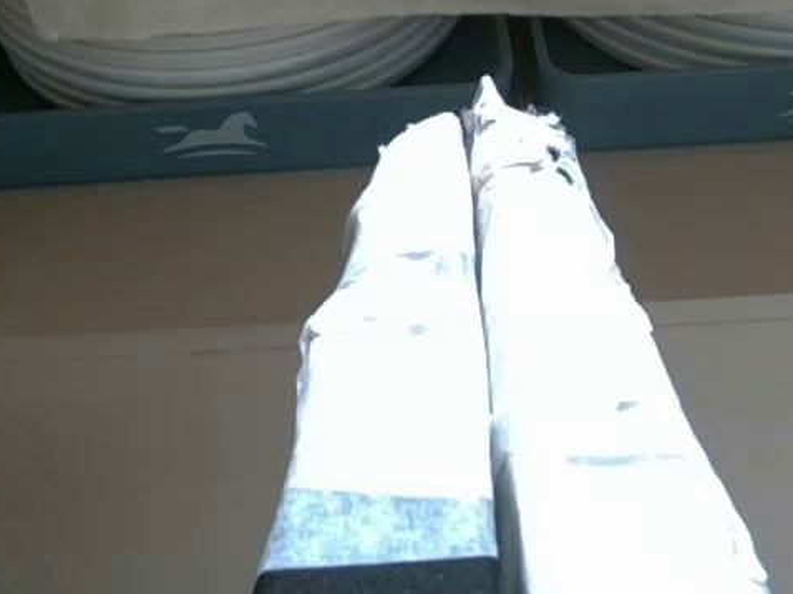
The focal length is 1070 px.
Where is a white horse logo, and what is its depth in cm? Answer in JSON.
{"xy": [203, 143], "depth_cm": 44.2}
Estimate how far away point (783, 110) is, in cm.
43.6
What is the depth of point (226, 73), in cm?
42.3
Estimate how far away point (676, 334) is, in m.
0.402
